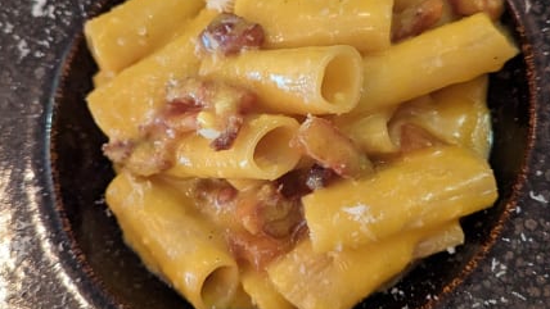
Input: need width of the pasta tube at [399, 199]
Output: 0.016 metres.
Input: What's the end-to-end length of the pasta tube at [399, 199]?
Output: 0.046 metres.
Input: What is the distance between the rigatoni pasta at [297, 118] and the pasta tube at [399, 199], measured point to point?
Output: 0.033 metres.
